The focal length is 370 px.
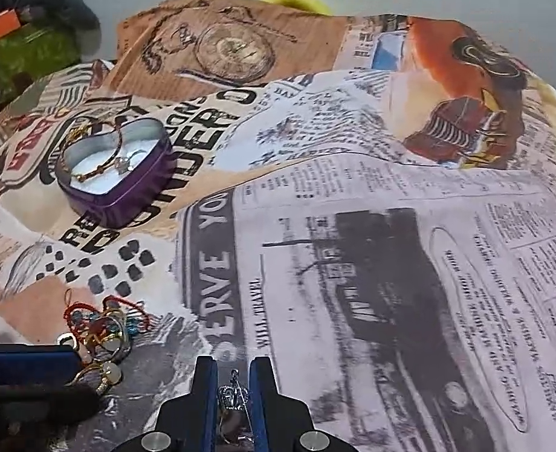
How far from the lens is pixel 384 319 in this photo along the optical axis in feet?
0.555

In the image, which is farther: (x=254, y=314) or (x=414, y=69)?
(x=414, y=69)

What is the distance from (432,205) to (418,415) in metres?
0.142

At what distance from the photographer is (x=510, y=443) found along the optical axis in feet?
0.398

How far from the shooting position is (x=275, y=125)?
0.332m

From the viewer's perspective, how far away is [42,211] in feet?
0.924

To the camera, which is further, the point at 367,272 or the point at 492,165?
the point at 492,165

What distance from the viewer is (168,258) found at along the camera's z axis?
7.33 inches

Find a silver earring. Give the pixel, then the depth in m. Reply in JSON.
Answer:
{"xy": [232, 399], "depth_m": 0.133}

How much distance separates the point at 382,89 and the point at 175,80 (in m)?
0.307

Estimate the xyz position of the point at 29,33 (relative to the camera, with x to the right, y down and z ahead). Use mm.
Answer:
(-1007, -884, 1188)

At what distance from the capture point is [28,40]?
3.907ft

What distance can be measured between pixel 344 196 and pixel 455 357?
0.113 metres

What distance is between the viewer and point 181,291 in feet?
0.577

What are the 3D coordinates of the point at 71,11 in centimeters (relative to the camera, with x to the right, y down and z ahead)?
(-85.0, -99.2, 126.8)

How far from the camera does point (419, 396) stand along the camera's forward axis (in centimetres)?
13.9

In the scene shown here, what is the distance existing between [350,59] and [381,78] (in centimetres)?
23.1

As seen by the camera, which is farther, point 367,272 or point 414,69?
point 414,69
